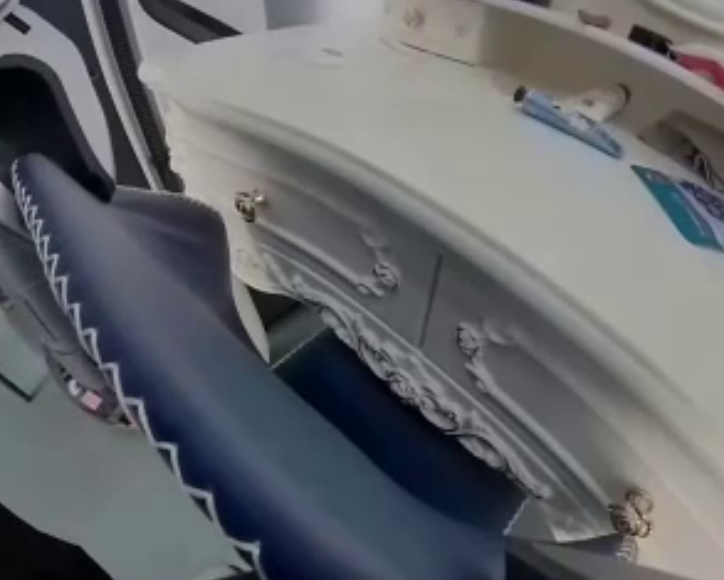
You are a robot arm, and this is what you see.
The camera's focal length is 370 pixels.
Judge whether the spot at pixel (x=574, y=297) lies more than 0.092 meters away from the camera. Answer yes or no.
yes
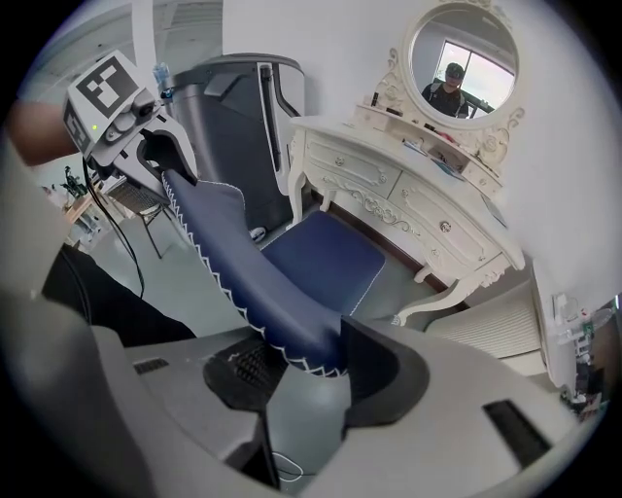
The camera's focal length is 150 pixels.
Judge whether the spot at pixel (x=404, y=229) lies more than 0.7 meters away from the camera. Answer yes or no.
no
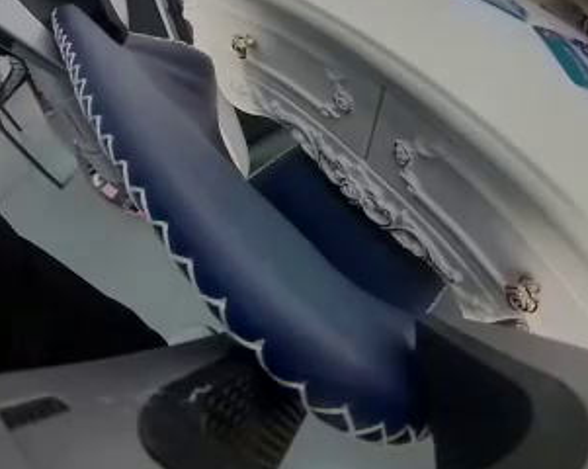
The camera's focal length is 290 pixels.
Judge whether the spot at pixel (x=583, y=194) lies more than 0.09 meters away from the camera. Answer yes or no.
yes
